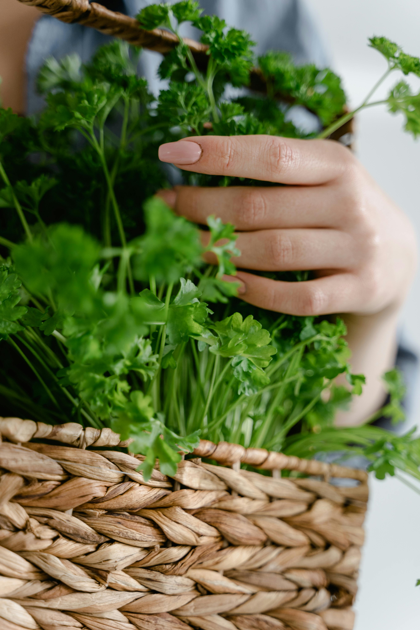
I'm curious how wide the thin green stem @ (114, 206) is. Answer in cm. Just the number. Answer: 0.2
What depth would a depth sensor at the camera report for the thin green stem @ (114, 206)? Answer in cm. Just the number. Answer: 20.9
